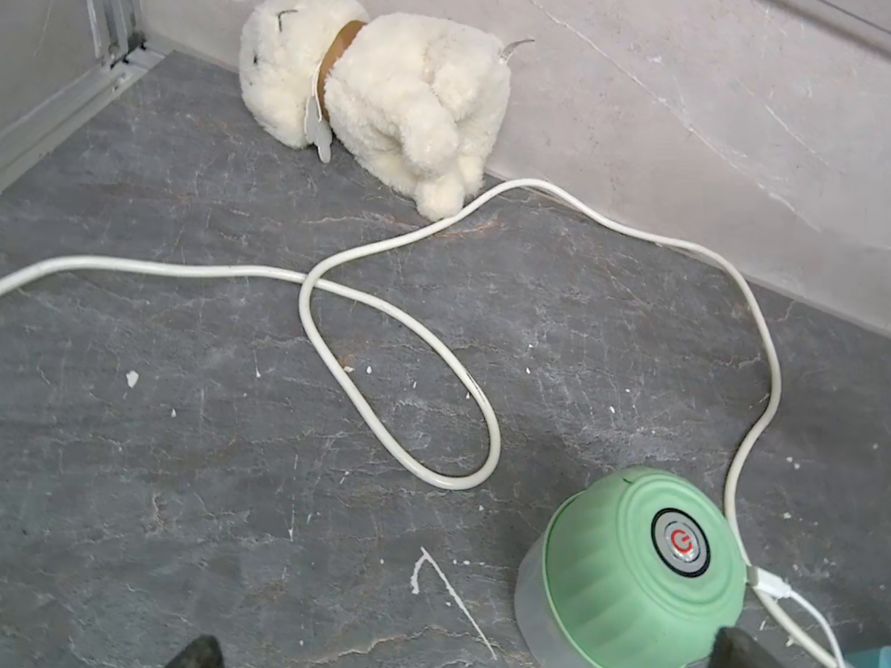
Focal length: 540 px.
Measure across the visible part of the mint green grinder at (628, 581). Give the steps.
Physical size ≈ 12.2 cm
Opposite edges: (525, 643), (728, 523)
Apparent size = √((728 - 525)² + (643 - 523)²) = 236 px
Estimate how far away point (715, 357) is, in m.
0.501
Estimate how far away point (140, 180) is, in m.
0.422
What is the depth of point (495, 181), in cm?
55.1
